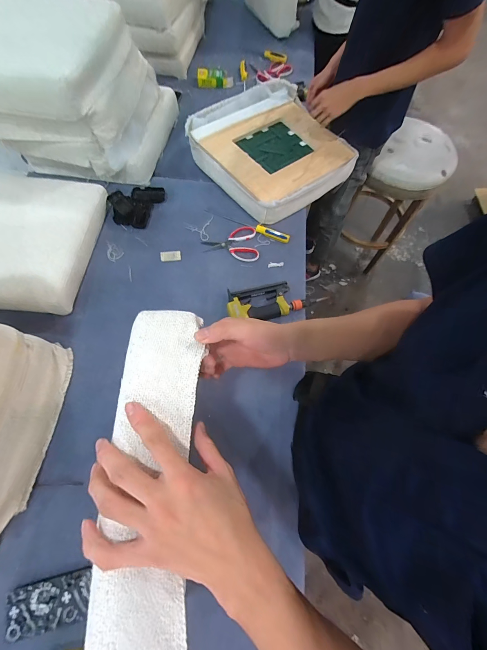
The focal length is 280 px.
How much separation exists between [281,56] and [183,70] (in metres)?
0.518

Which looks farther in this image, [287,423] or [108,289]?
[108,289]

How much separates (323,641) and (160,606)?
14.5cm

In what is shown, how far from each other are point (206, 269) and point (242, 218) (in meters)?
0.240

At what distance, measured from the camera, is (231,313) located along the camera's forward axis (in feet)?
2.551

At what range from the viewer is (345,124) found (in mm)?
931

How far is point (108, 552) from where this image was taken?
23.4 cm

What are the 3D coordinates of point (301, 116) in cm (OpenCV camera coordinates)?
(21.8, -78.5, 104.3)

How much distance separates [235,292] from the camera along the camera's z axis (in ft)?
2.682

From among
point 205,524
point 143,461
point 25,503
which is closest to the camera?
point 205,524

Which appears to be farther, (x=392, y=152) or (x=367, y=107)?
(x=392, y=152)

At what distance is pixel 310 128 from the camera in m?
1.023

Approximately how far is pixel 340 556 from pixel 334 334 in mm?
315

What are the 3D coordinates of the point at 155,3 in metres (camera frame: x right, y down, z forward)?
(-0.354, -1.294, 1.114)

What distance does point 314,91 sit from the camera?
108.2 cm

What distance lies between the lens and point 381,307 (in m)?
0.430

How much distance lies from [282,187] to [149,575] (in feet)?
3.155

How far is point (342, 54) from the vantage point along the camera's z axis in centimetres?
96.5

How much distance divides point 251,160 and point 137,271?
53.8cm

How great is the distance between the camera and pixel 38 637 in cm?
51.6

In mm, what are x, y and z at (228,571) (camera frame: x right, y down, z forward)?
(-12, 207, 233)

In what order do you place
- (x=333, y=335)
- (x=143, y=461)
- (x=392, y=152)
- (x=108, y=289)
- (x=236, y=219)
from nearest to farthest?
(x=143, y=461) < (x=333, y=335) < (x=108, y=289) < (x=236, y=219) < (x=392, y=152)
